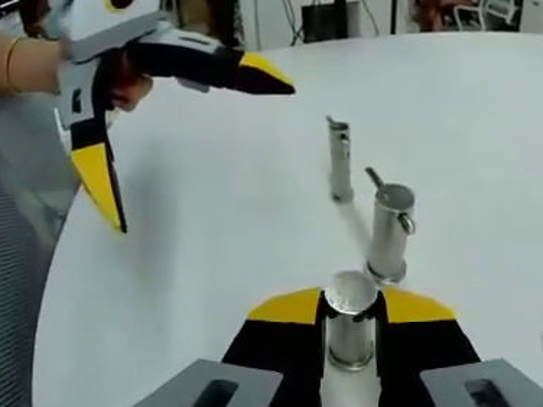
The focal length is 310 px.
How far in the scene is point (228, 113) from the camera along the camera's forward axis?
0.367 m

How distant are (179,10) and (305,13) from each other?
3069 millimetres

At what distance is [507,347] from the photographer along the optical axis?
4.69 inches

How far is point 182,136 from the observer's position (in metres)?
0.344

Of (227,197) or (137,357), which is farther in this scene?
(227,197)

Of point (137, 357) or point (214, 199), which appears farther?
point (214, 199)

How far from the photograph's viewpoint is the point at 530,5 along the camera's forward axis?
5.663 ft

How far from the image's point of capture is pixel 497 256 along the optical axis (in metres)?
0.161

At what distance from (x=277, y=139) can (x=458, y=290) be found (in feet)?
0.723

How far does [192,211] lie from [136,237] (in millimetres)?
55

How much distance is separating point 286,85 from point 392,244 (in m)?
0.139

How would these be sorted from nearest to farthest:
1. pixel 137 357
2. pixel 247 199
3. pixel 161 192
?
pixel 137 357
pixel 247 199
pixel 161 192

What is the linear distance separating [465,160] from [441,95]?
0.140 m

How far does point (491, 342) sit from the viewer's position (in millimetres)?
125

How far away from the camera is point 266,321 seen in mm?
91

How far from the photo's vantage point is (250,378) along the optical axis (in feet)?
0.200

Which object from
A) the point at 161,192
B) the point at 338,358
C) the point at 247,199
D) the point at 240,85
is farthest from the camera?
the point at 161,192

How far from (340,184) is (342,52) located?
37.1cm

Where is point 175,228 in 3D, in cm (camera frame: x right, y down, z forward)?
(-7.8, 2.2, 23.8)

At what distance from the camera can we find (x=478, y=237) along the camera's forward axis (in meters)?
0.176

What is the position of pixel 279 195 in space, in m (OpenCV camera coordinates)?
(0.006, -0.006, 0.247)

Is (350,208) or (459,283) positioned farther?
(350,208)

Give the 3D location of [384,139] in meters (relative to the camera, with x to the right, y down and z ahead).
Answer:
(0.110, -0.062, 0.277)
